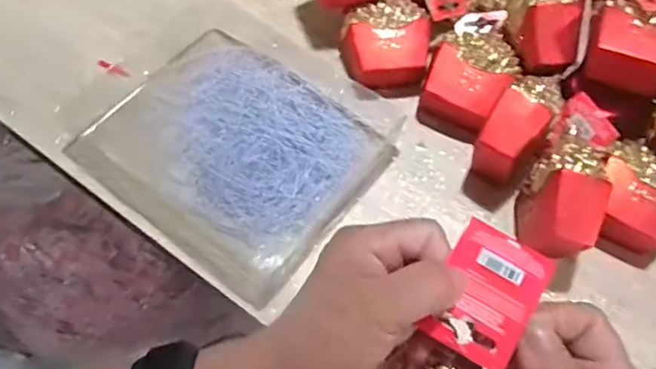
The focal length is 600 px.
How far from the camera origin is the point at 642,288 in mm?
449

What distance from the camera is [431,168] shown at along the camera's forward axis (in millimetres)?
488

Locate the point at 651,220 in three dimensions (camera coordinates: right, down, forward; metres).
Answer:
(0.235, 0.026, 0.433)

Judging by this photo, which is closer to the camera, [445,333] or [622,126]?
[445,333]

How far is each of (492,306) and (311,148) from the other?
0.749 feet

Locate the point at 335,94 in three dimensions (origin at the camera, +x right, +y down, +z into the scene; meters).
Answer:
(0.006, -0.077, 0.508)

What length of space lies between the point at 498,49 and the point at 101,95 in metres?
0.332

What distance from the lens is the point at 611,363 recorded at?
267mm

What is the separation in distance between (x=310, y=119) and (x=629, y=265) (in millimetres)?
273

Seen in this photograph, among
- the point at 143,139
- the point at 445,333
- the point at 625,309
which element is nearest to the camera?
the point at 445,333

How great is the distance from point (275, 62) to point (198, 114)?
0.267 ft

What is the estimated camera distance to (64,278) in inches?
36.15

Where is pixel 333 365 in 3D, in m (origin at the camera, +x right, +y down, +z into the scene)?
(0.002, 0.079, 0.259)

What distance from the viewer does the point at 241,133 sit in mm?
475

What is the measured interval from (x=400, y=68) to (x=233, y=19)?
0.554ft

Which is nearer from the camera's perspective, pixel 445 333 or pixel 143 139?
pixel 445 333

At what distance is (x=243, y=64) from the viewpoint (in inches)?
20.25

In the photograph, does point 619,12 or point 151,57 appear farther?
point 151,57

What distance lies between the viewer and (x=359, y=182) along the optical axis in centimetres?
47.0

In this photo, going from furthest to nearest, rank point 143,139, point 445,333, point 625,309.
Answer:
point 143,139 > point 625,309 > point 445,333

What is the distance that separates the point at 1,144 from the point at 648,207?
840mm

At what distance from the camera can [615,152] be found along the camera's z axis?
44.9 centimetres

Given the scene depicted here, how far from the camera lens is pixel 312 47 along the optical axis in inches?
21.45
